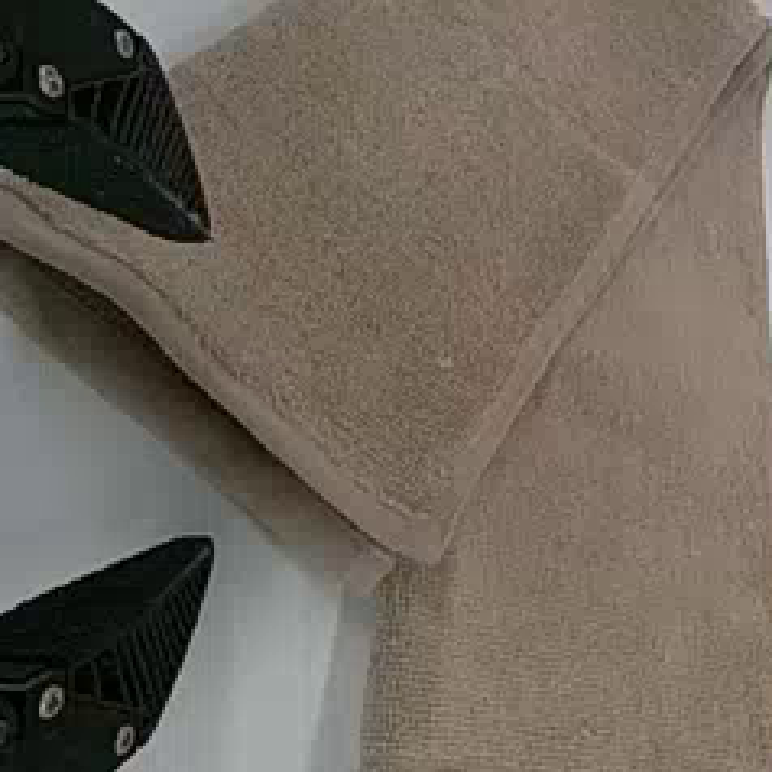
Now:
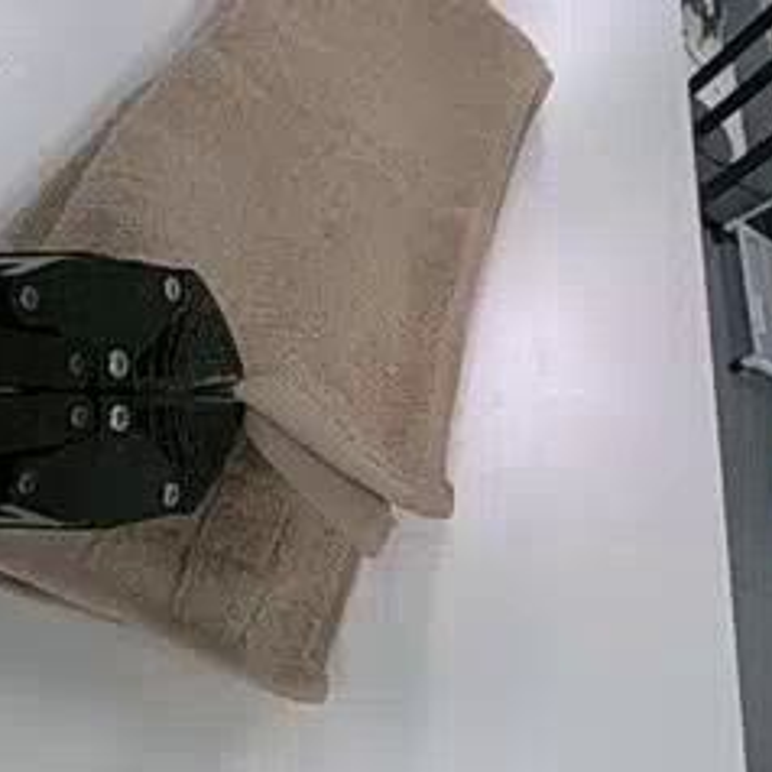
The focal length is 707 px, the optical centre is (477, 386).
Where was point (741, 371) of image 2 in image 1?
out of view
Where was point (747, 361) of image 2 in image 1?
out of view
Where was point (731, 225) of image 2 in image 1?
out of view
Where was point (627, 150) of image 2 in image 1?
out of view
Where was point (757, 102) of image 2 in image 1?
out of view
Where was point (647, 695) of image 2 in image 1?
out of view
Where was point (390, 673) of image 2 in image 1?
out of view
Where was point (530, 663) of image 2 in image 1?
out of view
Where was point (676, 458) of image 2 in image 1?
out of view
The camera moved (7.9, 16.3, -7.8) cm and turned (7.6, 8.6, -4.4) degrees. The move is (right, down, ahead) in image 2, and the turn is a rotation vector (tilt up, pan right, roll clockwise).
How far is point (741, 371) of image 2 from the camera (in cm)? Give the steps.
Match in image 1: out of view, so can't triangulate
Estimated depth ≈ 207.4 cm
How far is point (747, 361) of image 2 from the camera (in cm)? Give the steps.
Match in image 1: out of view, so can't triangulate
Estimated depth ≈ 203.2 cm
